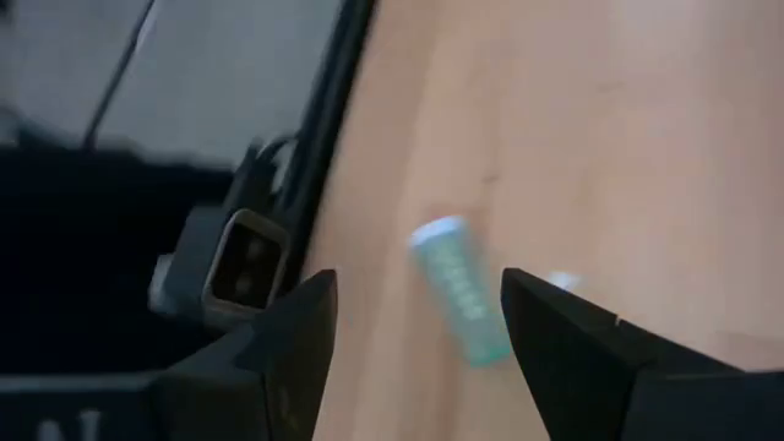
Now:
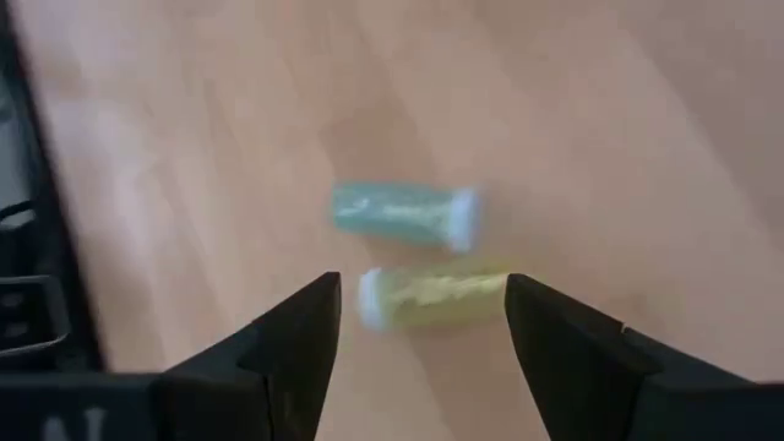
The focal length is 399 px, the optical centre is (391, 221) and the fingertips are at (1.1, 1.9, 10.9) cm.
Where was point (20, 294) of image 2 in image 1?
[261, 244]
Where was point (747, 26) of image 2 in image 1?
out of view
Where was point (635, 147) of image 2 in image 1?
out of view
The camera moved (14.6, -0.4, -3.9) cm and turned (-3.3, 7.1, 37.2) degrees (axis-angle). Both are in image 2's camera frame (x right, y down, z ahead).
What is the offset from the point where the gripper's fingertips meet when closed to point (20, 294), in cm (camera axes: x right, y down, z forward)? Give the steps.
Same point in image 1: (261, 244)
Lens distortion: small
Corrected for the turn = (261, 244) rotated by (3.3, -7.1, -37.2) degrees = (244, 316)
Disparity in x = 244 − 20 = 224 px
Pixels from centre = 244 − 391 = -147 px
Depth = (focal length × move right − pixels from centre × move ahead) ÷ disparity = (399 × 14.6 − (-147) × (-3.9)) ÷ 224 = (5825.4 − 573.3) ÷ 224 = 5252.1 ÷ 224 = 23.4 cm
Right of the camera ≈ -22.1 cm
Down from the camera ≈ 4.4 cm
From the fingertips = (right, down, depth) − fingertips = (-22.1, 4.4, 23.4) − (1.1, 1.9, 10.9) = (-23.2, 2.5, 12.5) cm
Between the fingers? no
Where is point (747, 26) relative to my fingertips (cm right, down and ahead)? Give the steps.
Same point in image 1: out of view, so can't triangulate
Estimated depth ≈ 14.3 cm
Right of the camera ≈ 12.9 cm
Down from the camera ≈ -7.1 cm
From the fingertips = (right, down, depth) − fingertips = (12.9, -7.1, 14.3) − (1.1, 1.9, 10.9) = (11.8, -9.0, 3.4) cm
Between the fingers? no
